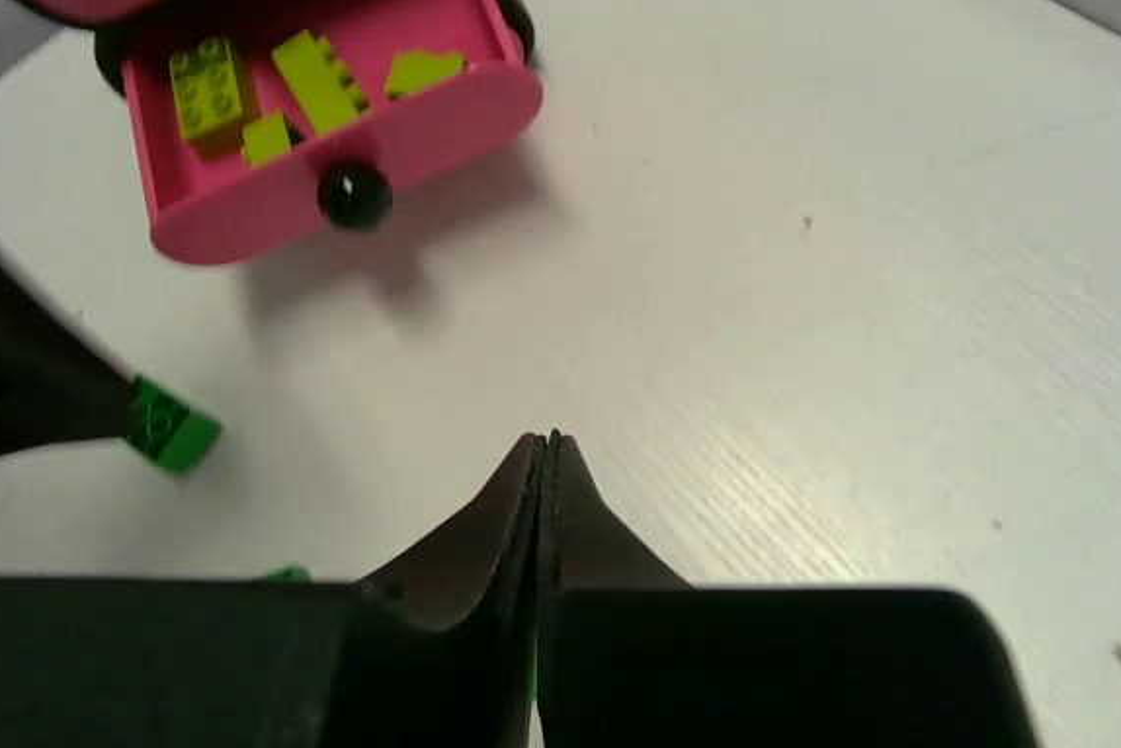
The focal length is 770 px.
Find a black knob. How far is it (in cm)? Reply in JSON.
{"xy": [356, 196], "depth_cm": 31.3}
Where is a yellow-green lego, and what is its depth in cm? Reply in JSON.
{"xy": [317, 75], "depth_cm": 33.6}
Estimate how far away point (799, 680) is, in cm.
3.1
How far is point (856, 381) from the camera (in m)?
0.320
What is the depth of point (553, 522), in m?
0.100
